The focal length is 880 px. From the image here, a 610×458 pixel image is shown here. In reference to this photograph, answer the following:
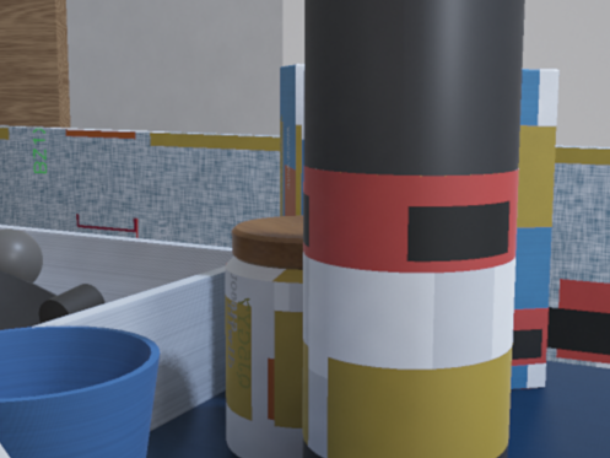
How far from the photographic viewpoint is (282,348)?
41.4 centimetres

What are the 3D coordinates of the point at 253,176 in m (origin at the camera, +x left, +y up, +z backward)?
(0.054, 0.056, -0.941)

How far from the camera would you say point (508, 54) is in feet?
1.064

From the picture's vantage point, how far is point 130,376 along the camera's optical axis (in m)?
0.299

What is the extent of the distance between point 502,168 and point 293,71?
0.652ft

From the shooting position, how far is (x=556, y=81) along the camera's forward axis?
52.1cm

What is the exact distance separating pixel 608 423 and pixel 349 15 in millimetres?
300

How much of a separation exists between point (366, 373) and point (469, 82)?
0.115 m

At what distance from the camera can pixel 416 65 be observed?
311mm

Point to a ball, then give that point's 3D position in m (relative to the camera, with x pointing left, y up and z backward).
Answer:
(11, 253), at (0.187, -0.016, -0.579)

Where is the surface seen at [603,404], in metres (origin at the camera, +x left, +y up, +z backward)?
(-0.180, -0.106, -0.521)

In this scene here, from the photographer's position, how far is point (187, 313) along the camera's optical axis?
0.511 m

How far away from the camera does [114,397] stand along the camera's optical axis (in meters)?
0.294

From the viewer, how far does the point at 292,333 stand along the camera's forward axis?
41.1 cm

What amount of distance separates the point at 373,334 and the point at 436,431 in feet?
0.146
